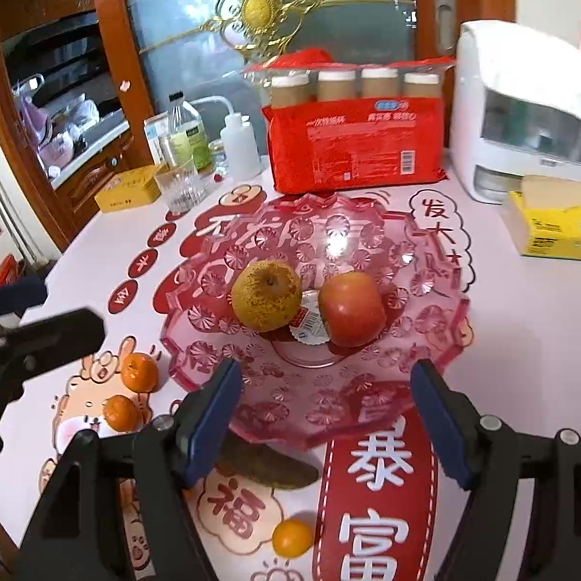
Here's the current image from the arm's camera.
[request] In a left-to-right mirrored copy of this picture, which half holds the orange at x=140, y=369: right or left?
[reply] Right.
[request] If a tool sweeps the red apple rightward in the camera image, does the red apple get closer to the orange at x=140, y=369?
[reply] No.
